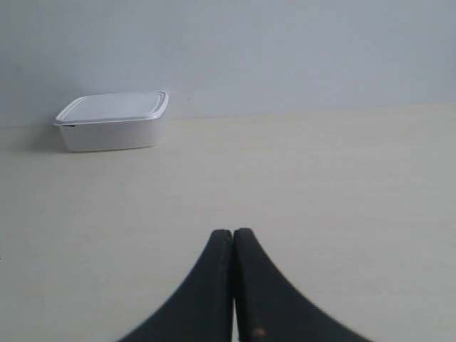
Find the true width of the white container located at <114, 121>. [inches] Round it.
I'd say 7 in.

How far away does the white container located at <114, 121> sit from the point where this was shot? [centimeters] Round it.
I'd say 59 cm.

